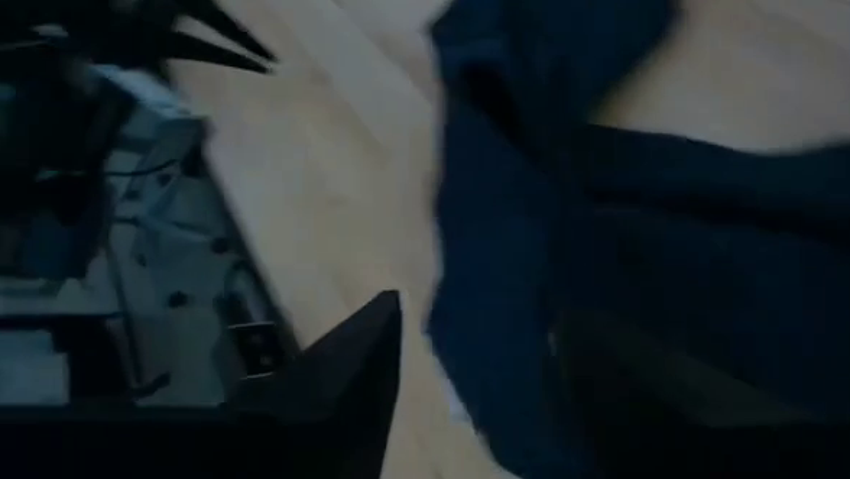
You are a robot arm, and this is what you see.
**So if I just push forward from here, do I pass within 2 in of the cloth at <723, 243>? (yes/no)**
no

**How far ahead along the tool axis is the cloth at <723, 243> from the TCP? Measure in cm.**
9.4

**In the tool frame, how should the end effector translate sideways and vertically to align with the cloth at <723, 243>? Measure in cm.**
right: 11.6; down: 2.4

